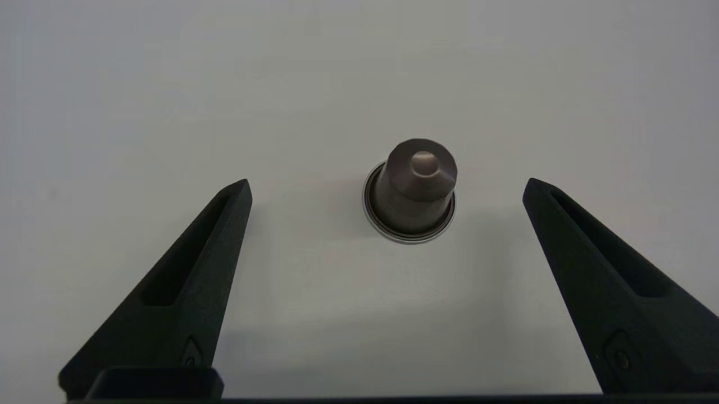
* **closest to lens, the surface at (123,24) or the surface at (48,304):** The surface at (48,304).
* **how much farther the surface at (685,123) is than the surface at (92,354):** 11.0 cm.
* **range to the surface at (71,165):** 14.9 cm.
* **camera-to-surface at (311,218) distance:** 14.5 cm.
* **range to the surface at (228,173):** 15.1 cm.
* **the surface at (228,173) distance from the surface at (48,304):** 7.8 cm.
